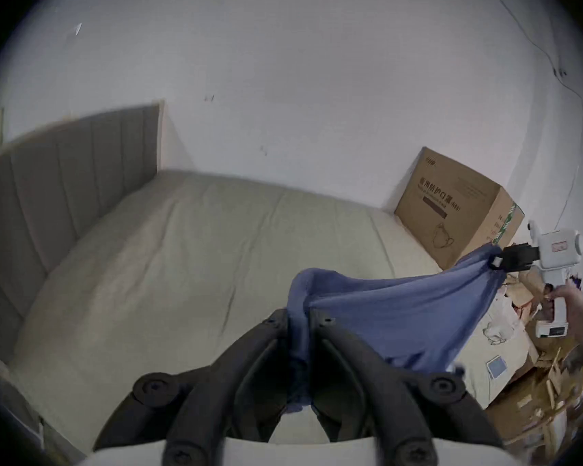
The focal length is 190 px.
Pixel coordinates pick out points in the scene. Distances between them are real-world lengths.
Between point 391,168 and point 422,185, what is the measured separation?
22.0cm

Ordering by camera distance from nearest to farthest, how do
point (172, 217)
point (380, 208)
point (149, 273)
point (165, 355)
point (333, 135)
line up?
1. point (165, 355)
2. point (149, 273)
3. point (172, 217)
4. point (333, 135)
5. point (380, 208)

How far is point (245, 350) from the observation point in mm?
70

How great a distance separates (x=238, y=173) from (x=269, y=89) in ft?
1.540

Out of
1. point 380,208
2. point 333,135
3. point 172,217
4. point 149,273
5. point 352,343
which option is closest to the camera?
point 352,343

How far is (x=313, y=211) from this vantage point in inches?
34.58

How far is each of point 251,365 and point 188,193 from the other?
83.9 centimetres

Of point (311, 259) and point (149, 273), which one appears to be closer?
point (149, 273)

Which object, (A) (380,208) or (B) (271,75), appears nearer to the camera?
(B) (271,75)

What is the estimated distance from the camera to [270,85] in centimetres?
75.6

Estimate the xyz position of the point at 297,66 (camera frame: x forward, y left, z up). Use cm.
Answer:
(70.5, -2.1, 80.1)

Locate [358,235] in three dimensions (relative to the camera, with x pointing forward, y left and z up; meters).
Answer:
(0.804, -0.288, -0.009)

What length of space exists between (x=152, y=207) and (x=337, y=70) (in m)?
1.035

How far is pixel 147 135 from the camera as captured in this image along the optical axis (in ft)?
2.215

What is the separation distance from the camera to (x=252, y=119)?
849 millimetres

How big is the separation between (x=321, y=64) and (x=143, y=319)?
1.168 meters

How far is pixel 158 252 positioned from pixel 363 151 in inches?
42.33

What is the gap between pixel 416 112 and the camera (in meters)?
0.846

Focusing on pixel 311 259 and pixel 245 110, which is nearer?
pixel 311 259

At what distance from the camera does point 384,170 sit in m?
1.063

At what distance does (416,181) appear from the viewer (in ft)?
3.399

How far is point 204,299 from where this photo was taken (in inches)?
15.43

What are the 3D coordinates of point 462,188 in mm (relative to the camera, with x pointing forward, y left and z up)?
(692, -842, 218)
